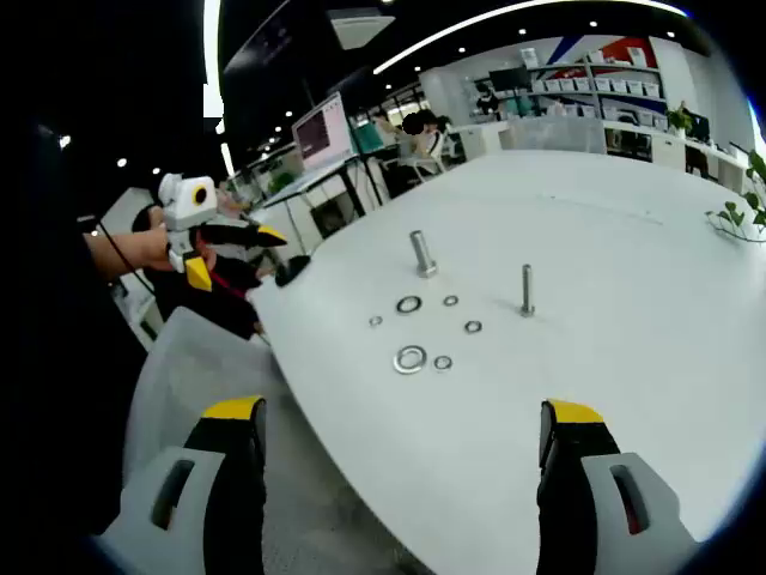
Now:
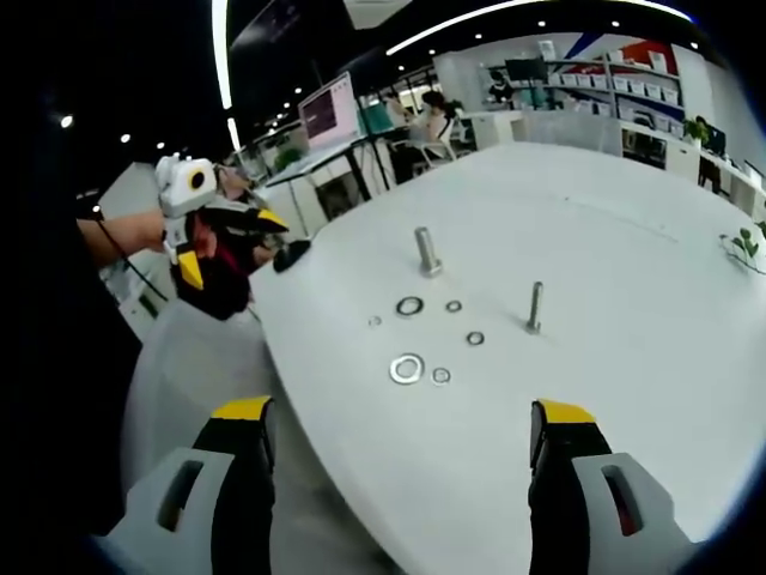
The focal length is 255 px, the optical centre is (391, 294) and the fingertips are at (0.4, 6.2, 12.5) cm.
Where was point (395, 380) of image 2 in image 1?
[398, 370]
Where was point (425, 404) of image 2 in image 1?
[428, 390]
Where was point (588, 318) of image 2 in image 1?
[581, 298]
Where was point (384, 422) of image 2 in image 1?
[390, 411]
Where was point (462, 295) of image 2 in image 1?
[458, 290]
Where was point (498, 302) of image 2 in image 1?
[493, 292]
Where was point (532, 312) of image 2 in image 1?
[524, 296]
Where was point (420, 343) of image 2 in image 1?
[421, 335]
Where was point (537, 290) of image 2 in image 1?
[527, 272]
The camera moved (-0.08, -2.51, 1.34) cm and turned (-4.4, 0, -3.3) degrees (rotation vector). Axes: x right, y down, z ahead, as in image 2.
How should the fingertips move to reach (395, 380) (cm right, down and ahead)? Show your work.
Same point in image 1: (398, 370)
Lens distortion: small
With the camera's turn undone = (398, 370) rotated by (4.4, 0, 3.3) degrees = (394, 349)
Disparity in y = 349 - 380 = -31 px
Pixels from centre = 349 - 294 = 55 px
Depth = (focal length * move down - pixels from centre * move ahead) / disparity = (255 * (-2.51) - 55 * 1.34) / (-31) = (-640.05 - 73.7) / (-31) = -713.75 / (-31) = 23.0 cm
Right of the camera ≈ 0.4 cm
Down from the camera ≈ 8.1 cm
Offset = (right, down, depth) - fingertips = (0.4, 8.1, 23.0) - (0.4, 6.2, 12.5) = (0.0, 1.9, 10.5) cm
Would closing now pinch that exact spot? no
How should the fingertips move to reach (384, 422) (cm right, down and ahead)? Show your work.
Same point in image 1: (390, 411)
Lens distortion: too large to triangulate
Depth ≈ 20.4 cm
Right of the camera ≈ -0.6 cm
Down from the camera ≈ 11.3 cm
Offset = (right, down, depth) - fingertips = (-0.6, 11.3, 20.4) - (0.4, 6.2, 12.5) = (-1.0, 5.1, 7.9) cm
Would closing now pinch that exact spot? no
